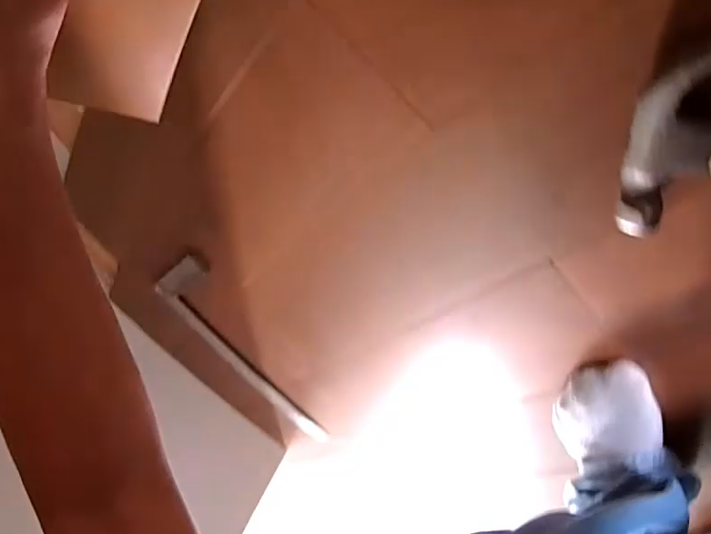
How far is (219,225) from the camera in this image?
529 mm

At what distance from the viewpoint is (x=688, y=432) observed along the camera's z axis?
0.471m

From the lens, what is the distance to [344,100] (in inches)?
14.69

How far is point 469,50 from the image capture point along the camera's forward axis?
30.8 cm

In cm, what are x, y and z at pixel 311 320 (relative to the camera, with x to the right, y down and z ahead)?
(-4.5, 5.3, 56.9)

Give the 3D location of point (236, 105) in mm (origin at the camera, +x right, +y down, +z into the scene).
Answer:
(-94, -122, 413)

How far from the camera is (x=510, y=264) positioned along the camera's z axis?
1.332 ft

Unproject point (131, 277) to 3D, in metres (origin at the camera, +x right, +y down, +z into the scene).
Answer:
(-0.296, 0.011, 0.698)

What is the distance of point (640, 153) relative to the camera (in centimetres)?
26.9

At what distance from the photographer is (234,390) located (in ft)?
2.522

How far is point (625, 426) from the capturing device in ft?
1.341

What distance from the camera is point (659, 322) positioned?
37.5 cm
